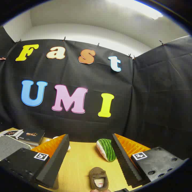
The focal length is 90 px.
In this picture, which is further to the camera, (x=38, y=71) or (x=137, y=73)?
(x=137, y=73)

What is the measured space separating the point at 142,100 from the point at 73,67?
936mm

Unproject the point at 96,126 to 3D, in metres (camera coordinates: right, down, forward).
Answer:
(0.004, 0.400, 0.946)

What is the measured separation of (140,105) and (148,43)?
6.101 ft

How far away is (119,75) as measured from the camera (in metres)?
1.131

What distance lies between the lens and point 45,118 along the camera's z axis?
79.4 cm

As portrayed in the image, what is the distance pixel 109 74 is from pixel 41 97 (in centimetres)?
86.3

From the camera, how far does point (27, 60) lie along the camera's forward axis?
75.2 cm

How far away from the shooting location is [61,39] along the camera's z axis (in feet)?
3.149

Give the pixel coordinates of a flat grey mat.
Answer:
[2, 146]

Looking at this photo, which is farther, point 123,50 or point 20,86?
point 123,50

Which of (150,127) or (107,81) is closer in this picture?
(150,127)

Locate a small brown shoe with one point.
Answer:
(98, 181)

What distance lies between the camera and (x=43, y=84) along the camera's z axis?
82.3 centimetres

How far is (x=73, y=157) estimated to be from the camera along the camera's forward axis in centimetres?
44.4

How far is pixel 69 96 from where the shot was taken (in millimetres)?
897

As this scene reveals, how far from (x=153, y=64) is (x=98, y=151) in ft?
3.943

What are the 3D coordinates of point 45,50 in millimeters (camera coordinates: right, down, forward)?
(-636, -678, 842)

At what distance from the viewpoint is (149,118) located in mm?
793
